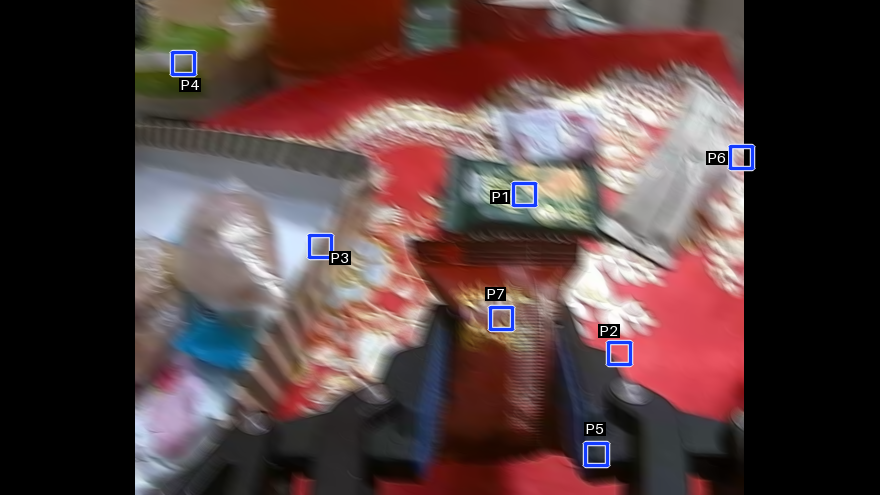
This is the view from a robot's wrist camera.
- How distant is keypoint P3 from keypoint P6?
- ~34.4cm
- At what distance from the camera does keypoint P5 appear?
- ~6.4cm
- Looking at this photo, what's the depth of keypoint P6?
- ~27.8cm
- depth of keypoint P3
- ~16.1cm
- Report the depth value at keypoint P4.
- ~26.3cm
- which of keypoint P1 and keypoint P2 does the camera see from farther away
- keypoint P1
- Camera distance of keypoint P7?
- ~10.4cm
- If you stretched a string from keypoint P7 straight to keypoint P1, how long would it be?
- ~12.8cm
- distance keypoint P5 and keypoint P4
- ~36.9cm
